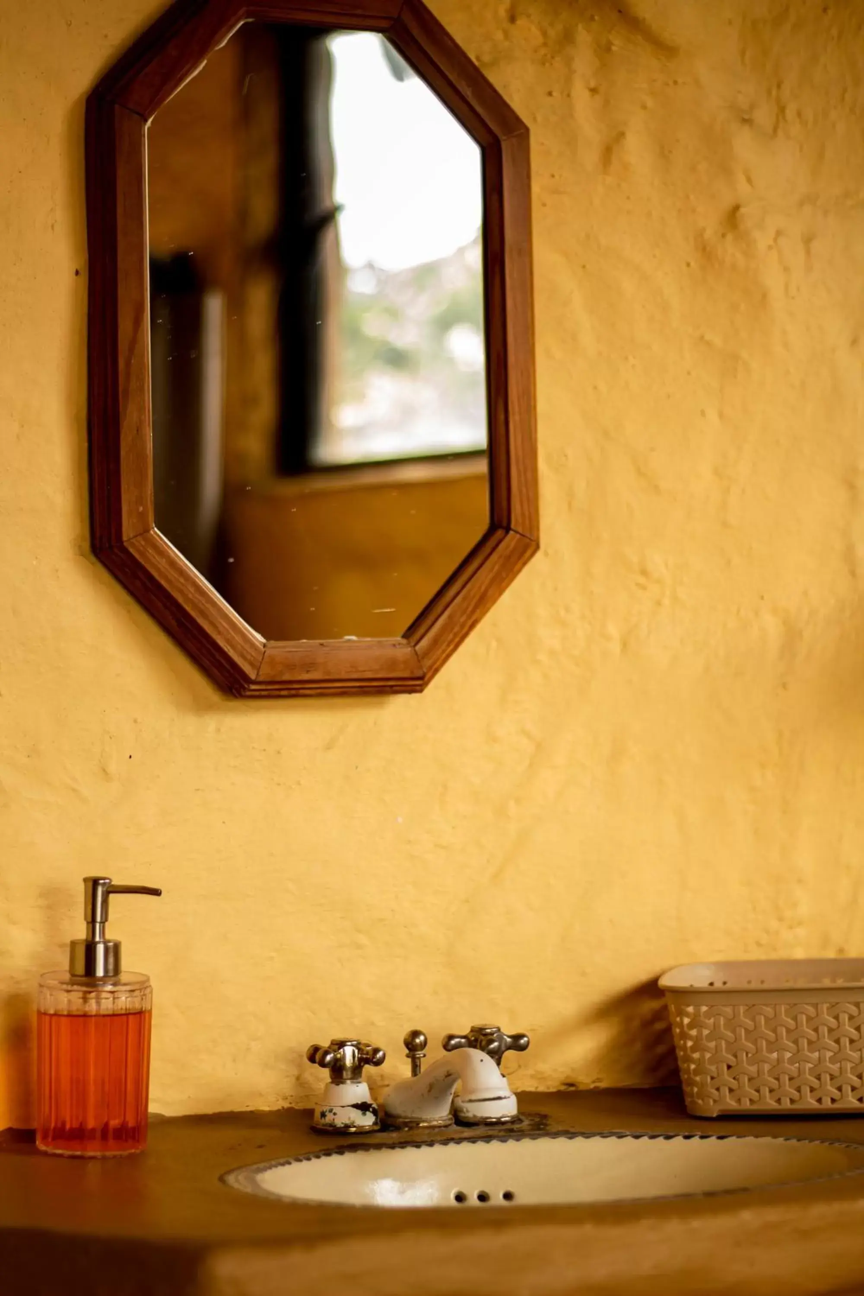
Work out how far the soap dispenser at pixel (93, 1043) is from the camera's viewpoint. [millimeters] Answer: About 1467 mm.
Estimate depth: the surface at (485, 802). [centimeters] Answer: About 164.2 cm.
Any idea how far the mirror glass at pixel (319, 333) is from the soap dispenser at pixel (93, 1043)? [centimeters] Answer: About 53.6 cm.
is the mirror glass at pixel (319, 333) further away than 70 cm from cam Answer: Yes.
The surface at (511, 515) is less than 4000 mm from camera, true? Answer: Yes.
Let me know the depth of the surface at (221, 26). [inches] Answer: About 63.1 in.
